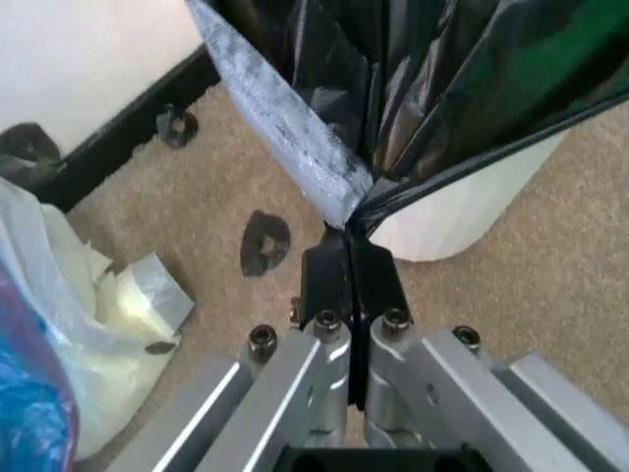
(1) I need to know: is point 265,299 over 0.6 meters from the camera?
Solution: No
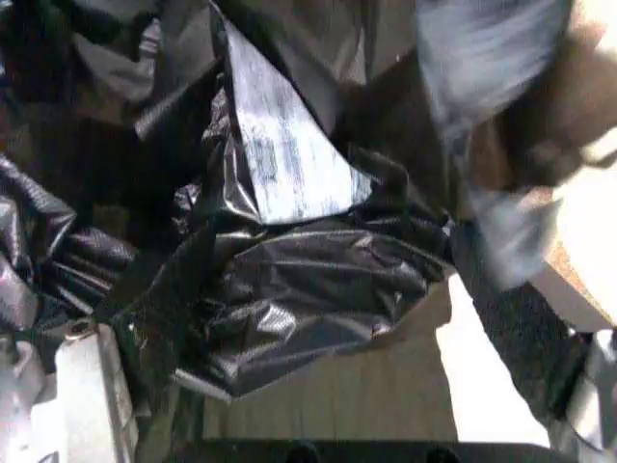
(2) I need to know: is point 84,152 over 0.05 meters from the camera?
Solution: Yes
